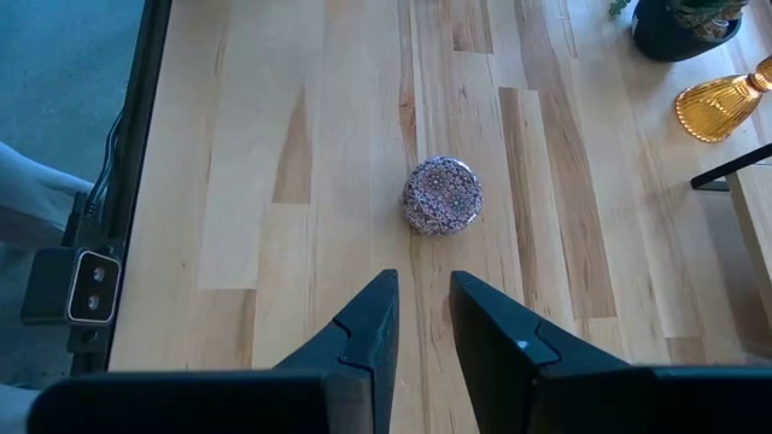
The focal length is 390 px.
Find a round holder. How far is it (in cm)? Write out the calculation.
Pixel: (443, 188)
Endpoints: (403, 196), (481, 196)
Apparent size = 481 - 403 = 78 px
Actual size ≈ 6.3 cm
Distance = focal length * actual size / apparent size = 390 * 6.3 / 78 = 31.5 cm
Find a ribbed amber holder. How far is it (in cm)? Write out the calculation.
Pixel: (714, 104)
Endpoints: (721, 78), (739, 124)
Apparent size = sqrt((739 - 721)^2 + (124 - 78)^2) = 49 px
Actual size ≈ 5.3 cm
Distance = focal length * actual size / apparent size = 390 * 5.3 / 49 = 42.2 cm
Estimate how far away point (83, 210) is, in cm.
26.0
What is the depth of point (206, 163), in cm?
32.2
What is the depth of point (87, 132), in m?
1.012
